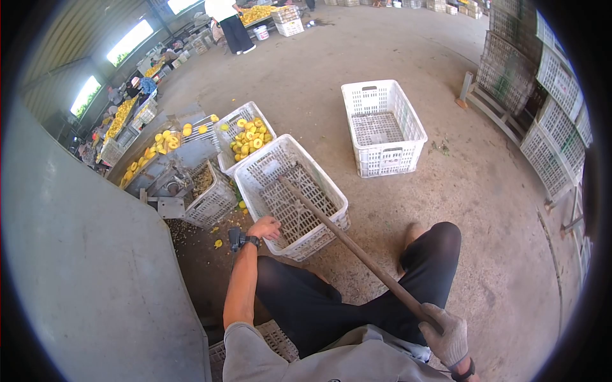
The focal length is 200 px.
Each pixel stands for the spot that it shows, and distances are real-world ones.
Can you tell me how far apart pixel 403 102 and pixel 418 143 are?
320mm

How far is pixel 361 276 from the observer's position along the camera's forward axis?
82.5cm

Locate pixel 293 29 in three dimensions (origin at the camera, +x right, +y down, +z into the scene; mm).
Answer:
(-97, -2737, 2425)

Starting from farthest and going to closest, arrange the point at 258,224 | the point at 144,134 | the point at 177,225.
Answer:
the point at 177,225 → the point at 144,134 → the point at 258,224

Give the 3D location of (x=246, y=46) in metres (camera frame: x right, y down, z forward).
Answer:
(-0.886, -2.476, 2.558)

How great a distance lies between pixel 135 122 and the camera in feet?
8.067

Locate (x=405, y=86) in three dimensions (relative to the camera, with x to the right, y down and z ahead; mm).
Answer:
(892, -896, 1288)

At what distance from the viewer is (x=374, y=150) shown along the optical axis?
2.725 feet

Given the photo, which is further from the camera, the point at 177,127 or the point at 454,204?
the point at 177,127

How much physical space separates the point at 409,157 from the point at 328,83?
3.599ft

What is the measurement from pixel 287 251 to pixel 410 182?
0.752 m

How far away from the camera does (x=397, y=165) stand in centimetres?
92.9

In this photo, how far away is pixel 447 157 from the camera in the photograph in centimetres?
94.6

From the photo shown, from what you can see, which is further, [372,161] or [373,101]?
[373,101]

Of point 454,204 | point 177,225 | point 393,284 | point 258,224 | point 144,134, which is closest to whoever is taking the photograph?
point 393,284

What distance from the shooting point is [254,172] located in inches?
41.47

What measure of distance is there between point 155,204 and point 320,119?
3.996 ft

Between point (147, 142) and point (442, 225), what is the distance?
154.4 centimetres

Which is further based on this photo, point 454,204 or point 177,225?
point 177,225

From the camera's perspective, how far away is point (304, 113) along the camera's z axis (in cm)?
144.6

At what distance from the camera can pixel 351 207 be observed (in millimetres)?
1010

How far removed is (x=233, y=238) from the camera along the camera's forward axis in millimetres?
490

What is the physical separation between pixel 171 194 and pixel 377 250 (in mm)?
1073
